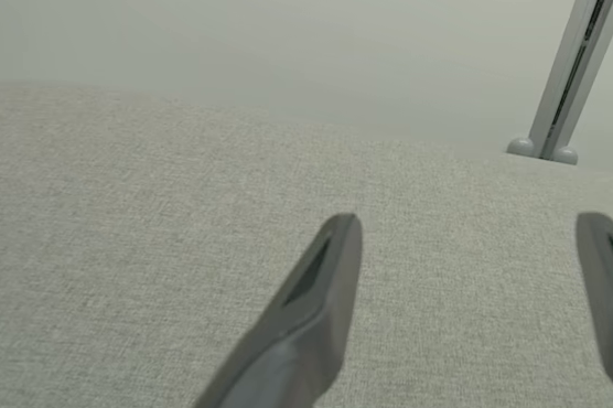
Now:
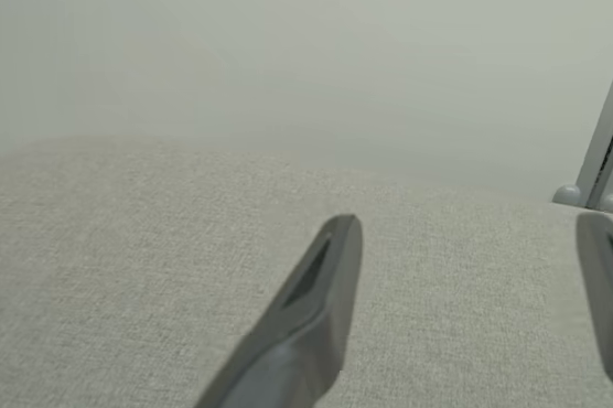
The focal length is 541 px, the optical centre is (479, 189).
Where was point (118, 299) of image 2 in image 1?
[20, 250]
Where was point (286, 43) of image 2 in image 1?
out of view
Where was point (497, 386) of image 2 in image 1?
[431, 330]
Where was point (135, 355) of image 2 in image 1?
[37, 307]
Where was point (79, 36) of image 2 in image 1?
out of view
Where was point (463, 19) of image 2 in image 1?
out of view
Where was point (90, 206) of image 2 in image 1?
out of view
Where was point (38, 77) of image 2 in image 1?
out of view
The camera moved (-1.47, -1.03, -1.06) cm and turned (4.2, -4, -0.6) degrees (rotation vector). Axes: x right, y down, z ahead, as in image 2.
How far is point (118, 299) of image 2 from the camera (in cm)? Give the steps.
Match in image 1: (20, 250)
Lens distortion: too large to triangulate
Depth: about 26.1 cm
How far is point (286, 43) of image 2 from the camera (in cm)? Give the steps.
Match in image 1: out of view, so can't triangulate
Depth: about 72.8 cm
